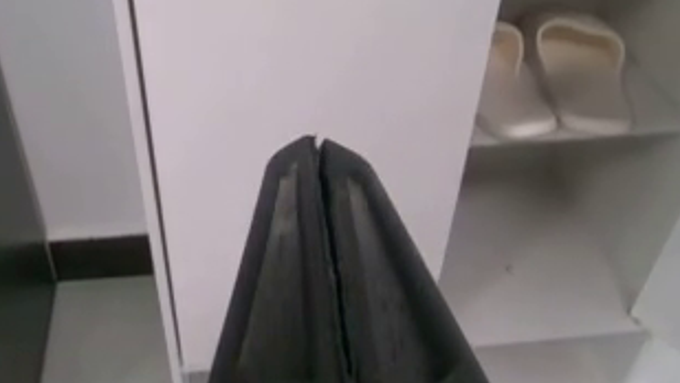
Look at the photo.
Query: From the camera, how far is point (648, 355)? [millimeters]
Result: 858 millimeters
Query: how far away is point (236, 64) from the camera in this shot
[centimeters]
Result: 48.8 centimeters
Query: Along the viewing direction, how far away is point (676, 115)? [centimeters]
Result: 70.0 centimeters
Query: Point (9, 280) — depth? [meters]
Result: 0.746 meters
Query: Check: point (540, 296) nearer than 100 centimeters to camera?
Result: yes
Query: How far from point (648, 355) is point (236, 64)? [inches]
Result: 24.5 inches
